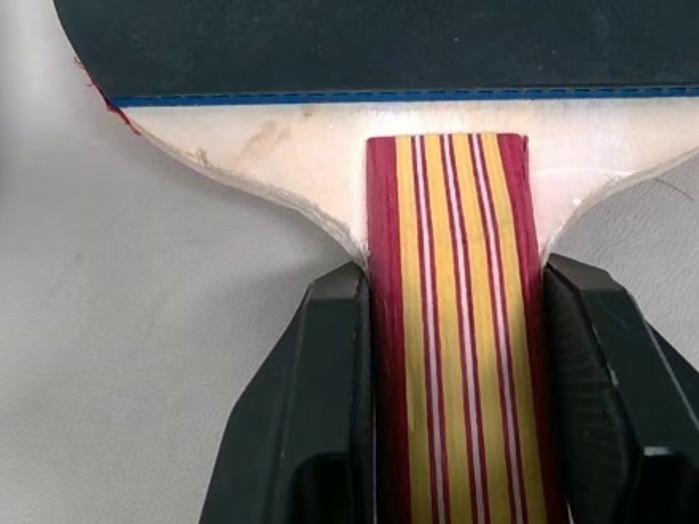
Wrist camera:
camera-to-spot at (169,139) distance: 9.8 cm.
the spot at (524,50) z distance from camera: 10.0 cm.
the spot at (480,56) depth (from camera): 10.0 cm.
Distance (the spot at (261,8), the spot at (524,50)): 4.4 cm.
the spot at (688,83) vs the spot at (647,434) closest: The spot at (647,434).
